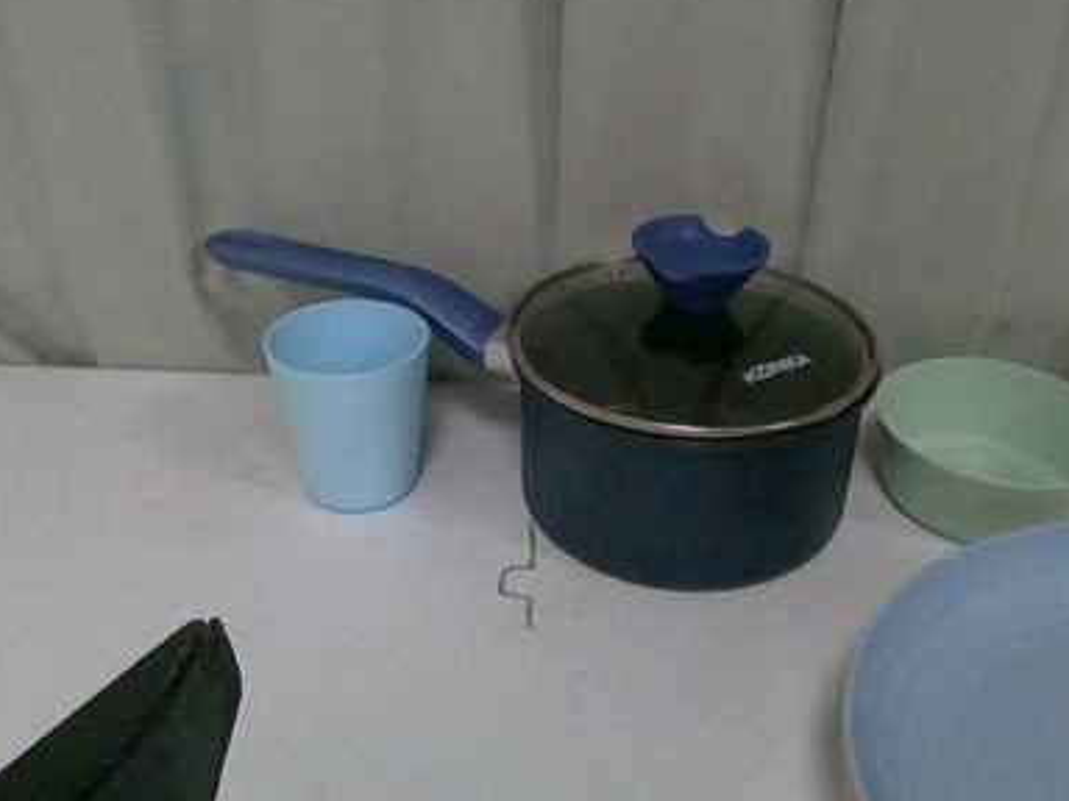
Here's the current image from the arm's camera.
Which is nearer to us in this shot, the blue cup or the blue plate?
blue plate
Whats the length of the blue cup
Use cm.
10.2
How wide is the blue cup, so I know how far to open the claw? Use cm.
6.5
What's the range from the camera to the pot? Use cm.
50.2
